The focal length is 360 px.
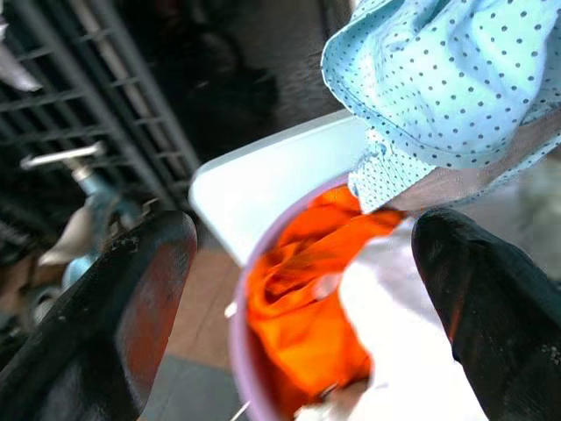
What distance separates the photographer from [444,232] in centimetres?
8.8

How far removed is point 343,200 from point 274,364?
0.172 metres

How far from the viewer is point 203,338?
0.969m

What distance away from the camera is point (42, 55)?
0.917 m

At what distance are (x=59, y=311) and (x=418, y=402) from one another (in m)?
0.195

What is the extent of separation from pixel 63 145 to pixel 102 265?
120.4 cm

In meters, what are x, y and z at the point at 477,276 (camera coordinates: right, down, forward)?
(0.039, 0.014, 0.072)

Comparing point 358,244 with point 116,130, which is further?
point 116,130

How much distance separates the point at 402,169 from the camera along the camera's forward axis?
269 mm

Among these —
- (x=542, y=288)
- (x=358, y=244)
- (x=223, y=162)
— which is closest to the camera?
(x=542, y=288)

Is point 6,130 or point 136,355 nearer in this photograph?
point 136,355

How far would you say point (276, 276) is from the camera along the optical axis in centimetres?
32.1

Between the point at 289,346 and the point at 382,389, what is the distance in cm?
8.9

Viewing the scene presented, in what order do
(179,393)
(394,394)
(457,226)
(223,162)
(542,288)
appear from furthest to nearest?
(179,393) → (223,162) → (394,394) → (457,226) → (542,288)

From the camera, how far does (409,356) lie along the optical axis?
0.203 m

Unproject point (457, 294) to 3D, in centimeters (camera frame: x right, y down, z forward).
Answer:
(3.9, 1.9, 8.0)

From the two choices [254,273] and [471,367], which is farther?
[254,273]

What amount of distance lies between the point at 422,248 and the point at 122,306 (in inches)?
2.97

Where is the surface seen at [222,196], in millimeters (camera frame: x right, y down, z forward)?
(-69, -13, 404)

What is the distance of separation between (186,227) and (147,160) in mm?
1077

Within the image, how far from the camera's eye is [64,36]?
0.877 metres

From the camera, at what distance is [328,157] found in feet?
1.281

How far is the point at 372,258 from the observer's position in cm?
25.9
